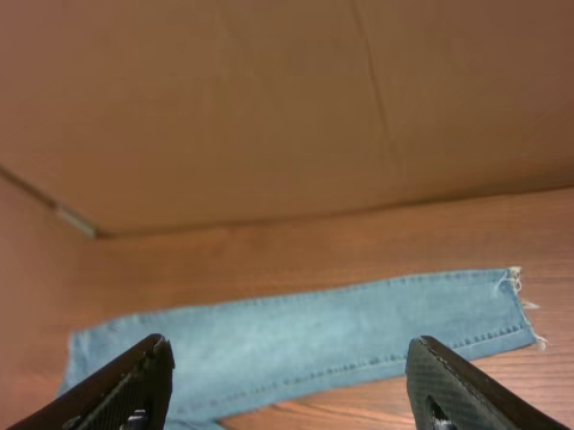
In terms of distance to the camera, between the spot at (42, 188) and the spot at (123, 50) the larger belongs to the spot at (42, 188).
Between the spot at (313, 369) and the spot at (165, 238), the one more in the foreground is the spot at (313, 369).
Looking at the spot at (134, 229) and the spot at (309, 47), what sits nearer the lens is the spot at (309, 47).
